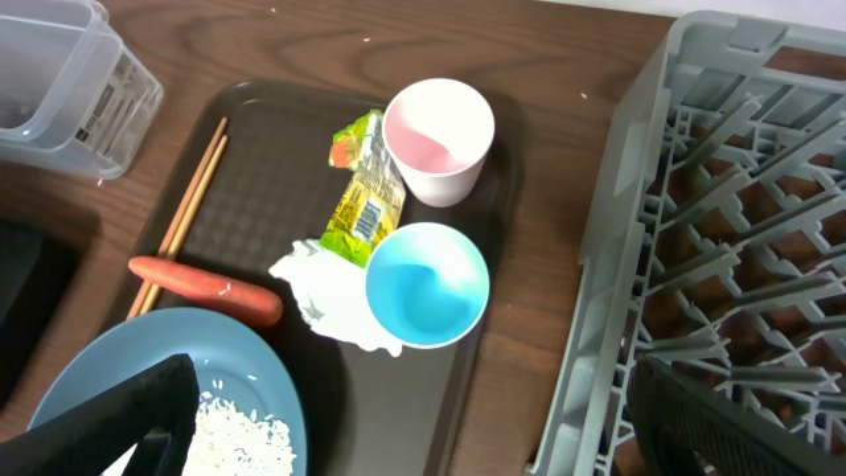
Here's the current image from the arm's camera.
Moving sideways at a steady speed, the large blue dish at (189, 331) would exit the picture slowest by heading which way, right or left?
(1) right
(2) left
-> 1
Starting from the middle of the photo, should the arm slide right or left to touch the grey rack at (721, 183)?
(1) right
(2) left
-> 1
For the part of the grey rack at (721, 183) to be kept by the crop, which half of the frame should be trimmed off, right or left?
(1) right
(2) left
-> 2
